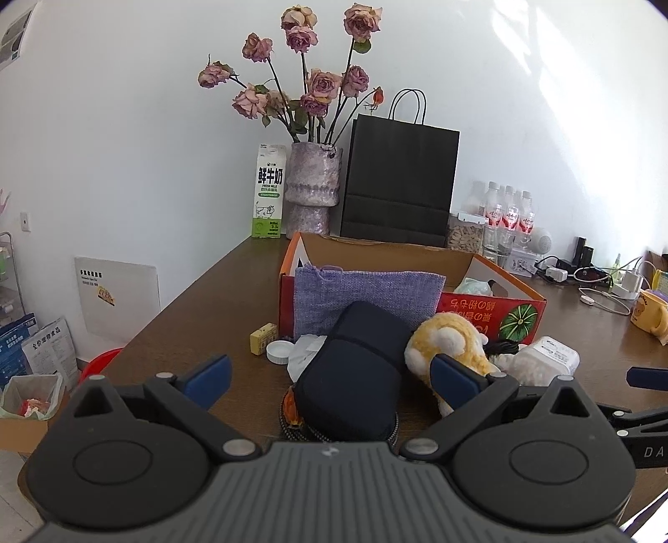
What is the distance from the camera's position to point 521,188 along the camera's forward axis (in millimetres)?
778

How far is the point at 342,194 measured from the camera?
0.757 meters

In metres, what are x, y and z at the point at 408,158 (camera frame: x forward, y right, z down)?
(0.679, 0.182, -0.282)

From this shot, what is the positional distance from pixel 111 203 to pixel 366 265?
0.876 m

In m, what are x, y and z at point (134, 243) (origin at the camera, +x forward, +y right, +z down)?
(0.873, -0.645, -0.116)

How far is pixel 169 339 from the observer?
29.4 cm

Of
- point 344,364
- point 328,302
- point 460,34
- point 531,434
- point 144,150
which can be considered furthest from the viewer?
point 144,150

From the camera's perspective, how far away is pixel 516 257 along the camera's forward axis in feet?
2.332

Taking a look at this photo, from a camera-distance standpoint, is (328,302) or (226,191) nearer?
(328,302)

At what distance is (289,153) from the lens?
2.340 feet

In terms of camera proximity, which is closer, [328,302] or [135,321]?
[328,302]

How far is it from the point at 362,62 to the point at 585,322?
2.679 feet

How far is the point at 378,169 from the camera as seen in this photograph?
690mm

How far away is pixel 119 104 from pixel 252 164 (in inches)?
21.31

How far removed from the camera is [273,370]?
27.6cm

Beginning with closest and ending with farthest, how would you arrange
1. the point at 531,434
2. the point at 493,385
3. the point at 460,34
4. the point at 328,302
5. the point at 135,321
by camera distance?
the point at 531,434 < the point at 493,385 < the point at 328,302 < the point at 460,34 < the point at 135,321

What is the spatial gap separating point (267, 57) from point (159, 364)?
62.8 cm

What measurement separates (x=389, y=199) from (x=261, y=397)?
1.904 feet

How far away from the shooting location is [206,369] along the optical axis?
0.364 feet

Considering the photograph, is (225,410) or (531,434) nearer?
(531,434)

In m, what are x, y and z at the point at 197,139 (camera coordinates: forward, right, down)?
(0.765, -0.381, -0.398)

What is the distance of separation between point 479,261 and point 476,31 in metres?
0.724

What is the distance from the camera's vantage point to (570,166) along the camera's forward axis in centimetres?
73.9
